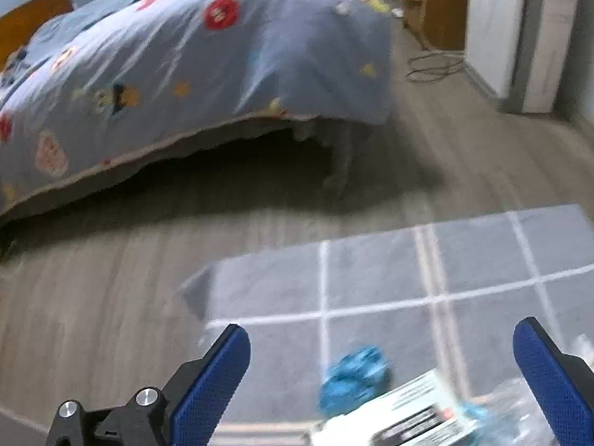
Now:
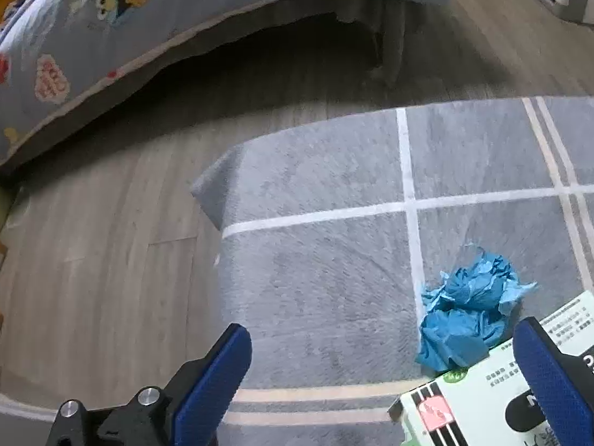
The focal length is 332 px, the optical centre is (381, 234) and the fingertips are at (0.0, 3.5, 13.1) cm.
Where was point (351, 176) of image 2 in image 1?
[287, 293]
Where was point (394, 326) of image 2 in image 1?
[309, 388]
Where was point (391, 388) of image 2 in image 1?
[306, 425]
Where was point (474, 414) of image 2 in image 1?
[350, 440]
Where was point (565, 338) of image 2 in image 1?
[412, 399]
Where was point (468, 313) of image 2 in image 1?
[348, 382]
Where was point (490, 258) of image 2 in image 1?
[367, 349]
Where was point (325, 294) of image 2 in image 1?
[269, 368]
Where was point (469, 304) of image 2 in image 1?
[349, 376]
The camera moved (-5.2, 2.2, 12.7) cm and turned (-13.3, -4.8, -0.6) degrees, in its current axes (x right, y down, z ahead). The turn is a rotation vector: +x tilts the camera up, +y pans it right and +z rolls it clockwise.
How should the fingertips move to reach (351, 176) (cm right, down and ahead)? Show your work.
Same point in image 1: (287, 293)
Lens distortion: too large to triangulate
Depth by eye ≈ 23.9 cm
Right of the camera = (x − centre x) × depth ÷ focal length = (351 − 381) × 23.9 ÷ 332 = -2.2 cm
Down from the camera = (y − centre y) × depth ÷ focal length = (176 − 234) × 23.9 ÷ 332 = -4.2 cm
From the fingertips = (right, down, depth) − fingertips = (-2.2, -4.2, 23.9) − (0.0, 3.5, 13.1) = (-2.2, -7.7, 10.8) cm
Between the fingers? no
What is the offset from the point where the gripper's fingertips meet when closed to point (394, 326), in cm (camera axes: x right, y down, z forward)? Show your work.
Same point in image 1: (309, 388)
Lens distortion: too large to triangulate
Depth by eye ≈ 19.0 cm
Right of the camera = (x − centre x) × depth ÷ focal length = (394 − 381) × 19.0 ÷ 332 = 0.7 cm
Down from the camera = (y − centre y) × depth ÷ focal length = (326 − 234) × 19.0 ÷ 332 = 5.3 cm
From the fingertips = (right, down, depth) − fingertips = (0.7, 5.3, 19.0) − (0.0, 3.5, 13.1) = (0.7, 1.8, 5.9) cm
Between the fingers? no
